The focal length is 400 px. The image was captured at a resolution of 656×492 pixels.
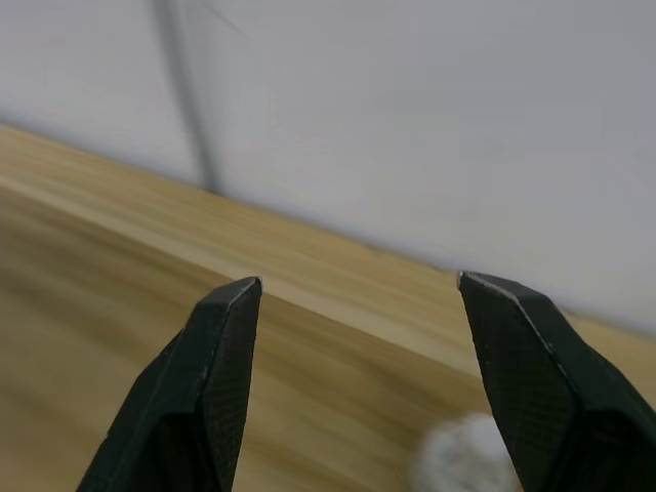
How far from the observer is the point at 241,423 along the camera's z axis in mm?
80

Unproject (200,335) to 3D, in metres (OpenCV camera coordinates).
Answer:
(-0.022, 0.015, 0.069)

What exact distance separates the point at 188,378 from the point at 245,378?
25 millimetres

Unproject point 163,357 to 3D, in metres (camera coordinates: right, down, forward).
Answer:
(-0.028, 0.018, 0.066)

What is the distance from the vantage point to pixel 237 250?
254 millimetres

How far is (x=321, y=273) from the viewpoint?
24.0 centimetres

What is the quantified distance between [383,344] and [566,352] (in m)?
0.137

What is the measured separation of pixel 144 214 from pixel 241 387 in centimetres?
23.8

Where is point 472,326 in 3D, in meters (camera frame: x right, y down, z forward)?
(0.035, 0.019, 0.098)

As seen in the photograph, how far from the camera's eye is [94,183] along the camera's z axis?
12.30 inches

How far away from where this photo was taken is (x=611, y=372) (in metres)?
0.062

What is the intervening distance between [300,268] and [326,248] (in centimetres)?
2.4

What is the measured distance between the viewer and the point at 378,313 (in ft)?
0.707

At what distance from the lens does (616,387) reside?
60mm

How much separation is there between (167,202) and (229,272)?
0.093 m

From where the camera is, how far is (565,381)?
0.061 metres

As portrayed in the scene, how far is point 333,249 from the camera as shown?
0.256 metres
